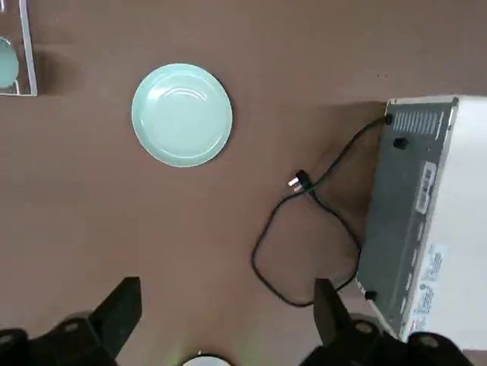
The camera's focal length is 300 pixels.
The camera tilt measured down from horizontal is 76°.
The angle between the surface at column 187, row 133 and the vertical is 89°.
